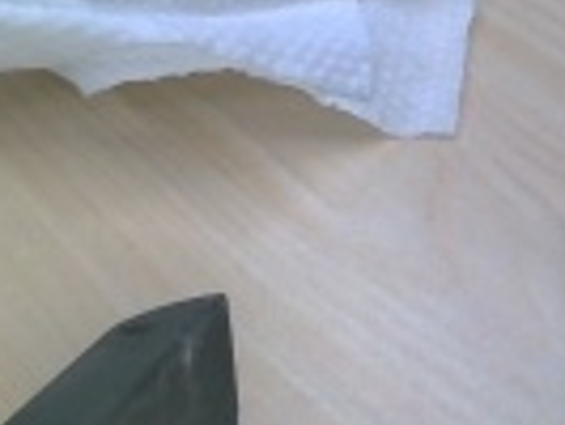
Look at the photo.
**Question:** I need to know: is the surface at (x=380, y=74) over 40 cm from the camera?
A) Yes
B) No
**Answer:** B) No

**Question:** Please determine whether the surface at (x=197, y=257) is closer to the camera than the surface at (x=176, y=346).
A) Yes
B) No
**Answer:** B) No

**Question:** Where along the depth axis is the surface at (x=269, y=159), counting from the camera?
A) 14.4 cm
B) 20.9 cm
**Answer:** B) 20.9 cm

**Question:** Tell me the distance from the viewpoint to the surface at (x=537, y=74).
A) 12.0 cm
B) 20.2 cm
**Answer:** B) 20.2 cm

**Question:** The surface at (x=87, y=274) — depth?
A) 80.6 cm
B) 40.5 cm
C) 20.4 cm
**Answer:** C) 20.4 cm

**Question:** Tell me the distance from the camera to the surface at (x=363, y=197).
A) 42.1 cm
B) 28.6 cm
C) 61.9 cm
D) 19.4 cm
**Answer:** D) 19.4 cm

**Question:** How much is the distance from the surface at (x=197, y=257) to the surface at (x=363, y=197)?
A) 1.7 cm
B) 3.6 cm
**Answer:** B) 3.6 cm

